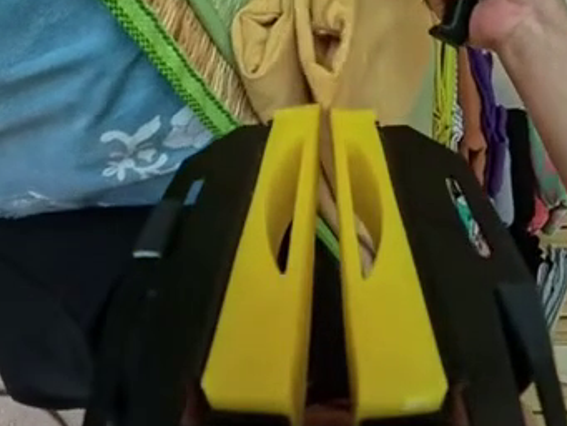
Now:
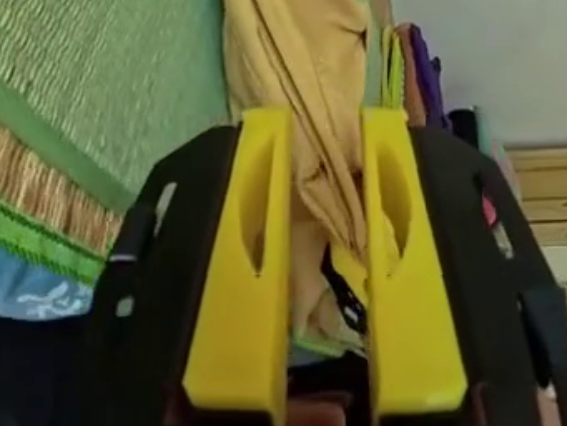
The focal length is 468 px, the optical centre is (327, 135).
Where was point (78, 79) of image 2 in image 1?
out of view
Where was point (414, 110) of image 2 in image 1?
[469, 97]
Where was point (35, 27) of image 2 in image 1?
out of view
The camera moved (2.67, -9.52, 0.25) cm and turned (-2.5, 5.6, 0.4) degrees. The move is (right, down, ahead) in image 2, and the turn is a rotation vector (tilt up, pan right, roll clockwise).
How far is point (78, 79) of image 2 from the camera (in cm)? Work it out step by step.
In image 1: out of view, so can't triangulate
Depth by eye ≈ 21.5 cm
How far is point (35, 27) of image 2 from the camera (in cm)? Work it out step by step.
In image 1: out of view, so can't triangulate
Depth by eye ≈ 18.5 cm
